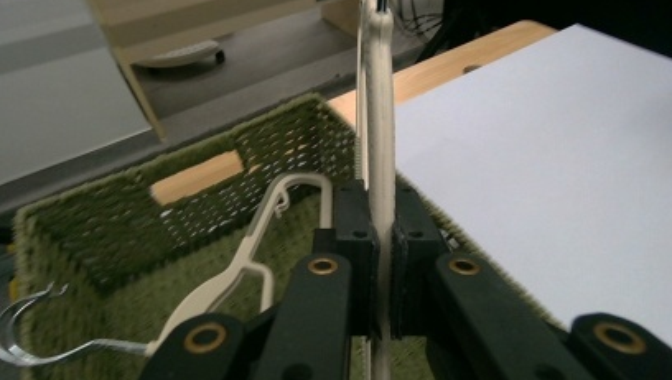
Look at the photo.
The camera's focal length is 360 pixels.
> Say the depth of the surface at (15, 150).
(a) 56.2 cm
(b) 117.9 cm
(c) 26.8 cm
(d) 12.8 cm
b
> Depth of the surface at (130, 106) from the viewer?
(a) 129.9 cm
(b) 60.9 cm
a
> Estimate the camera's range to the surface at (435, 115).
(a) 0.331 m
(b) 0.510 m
b
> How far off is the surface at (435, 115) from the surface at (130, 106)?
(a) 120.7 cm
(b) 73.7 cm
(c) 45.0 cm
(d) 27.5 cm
a
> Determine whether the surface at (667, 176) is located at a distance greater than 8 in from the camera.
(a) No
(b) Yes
b
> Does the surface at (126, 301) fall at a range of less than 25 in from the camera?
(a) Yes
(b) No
a
